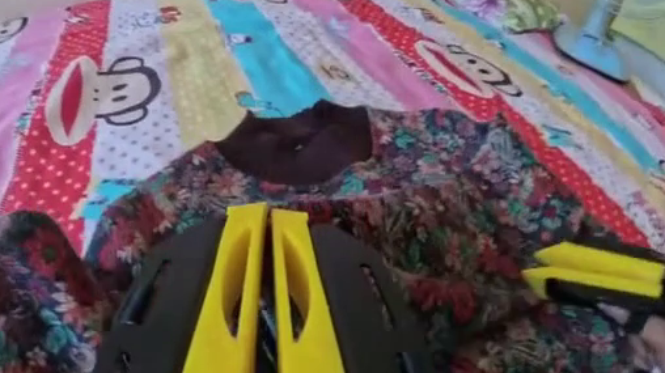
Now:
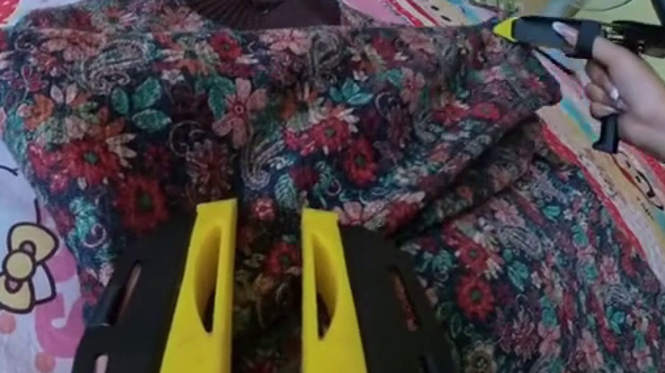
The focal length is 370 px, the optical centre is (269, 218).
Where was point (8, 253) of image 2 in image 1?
out of view
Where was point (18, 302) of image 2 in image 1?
out of view
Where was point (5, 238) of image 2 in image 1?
out of view
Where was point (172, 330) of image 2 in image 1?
moved
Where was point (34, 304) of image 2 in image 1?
out of view
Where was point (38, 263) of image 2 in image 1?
out of view
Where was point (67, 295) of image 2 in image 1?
out of view
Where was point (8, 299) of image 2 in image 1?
out of view
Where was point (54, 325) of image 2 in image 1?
out of view
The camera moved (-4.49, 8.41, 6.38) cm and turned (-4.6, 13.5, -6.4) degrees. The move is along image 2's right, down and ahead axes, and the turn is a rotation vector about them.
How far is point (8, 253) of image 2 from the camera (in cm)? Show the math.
In image 1: out of view, so can't triangulate
Depth ≈ 13.4 cm
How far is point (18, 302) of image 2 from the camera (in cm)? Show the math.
In image 1: out of view, so can't triangulate
Depth ≈ 12.5 cm
